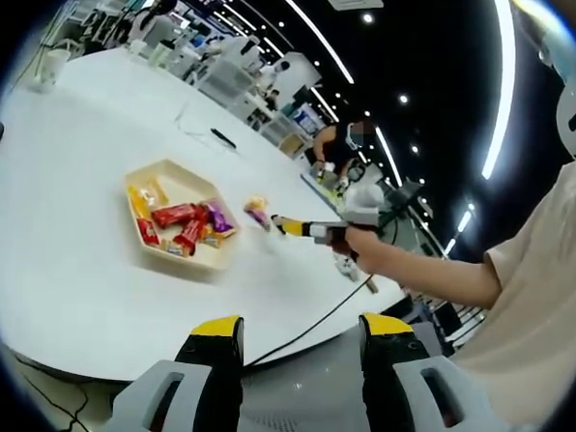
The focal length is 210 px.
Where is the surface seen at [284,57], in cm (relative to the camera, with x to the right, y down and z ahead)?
(-14.7, -426.2, 430.3)

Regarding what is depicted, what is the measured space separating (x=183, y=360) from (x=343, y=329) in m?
0.484

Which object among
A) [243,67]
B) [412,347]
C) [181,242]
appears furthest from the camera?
[243,67]

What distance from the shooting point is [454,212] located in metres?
3.724

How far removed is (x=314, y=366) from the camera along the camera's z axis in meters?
0.293

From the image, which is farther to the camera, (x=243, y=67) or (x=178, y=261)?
(x=243, y=67)

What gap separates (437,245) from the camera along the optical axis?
13.985 feet

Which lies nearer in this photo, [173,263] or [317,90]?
[173,263]

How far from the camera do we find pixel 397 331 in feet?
0.248

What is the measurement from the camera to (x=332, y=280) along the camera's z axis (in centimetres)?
60.0

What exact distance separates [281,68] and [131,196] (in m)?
4.470

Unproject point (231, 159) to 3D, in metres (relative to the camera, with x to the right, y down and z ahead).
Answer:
(-0.182, -0.180, 0.625)

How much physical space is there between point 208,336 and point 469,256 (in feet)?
19.077

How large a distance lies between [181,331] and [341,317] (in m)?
0.422

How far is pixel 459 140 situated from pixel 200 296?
393.2 cm

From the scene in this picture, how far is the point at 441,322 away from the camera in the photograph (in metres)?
2.422

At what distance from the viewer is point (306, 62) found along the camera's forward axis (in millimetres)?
4404

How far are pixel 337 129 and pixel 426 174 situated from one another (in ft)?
12.496

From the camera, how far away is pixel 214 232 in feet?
1.075

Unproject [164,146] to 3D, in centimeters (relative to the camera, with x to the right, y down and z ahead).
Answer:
(-27.9, -15.8, 38.4)

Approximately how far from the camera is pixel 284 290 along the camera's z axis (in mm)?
390

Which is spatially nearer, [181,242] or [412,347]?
[412,347]

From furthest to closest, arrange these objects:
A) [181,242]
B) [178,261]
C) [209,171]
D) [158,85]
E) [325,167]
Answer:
[325,167] > [158,85] > [209,171] > [181,242] > [178,261]
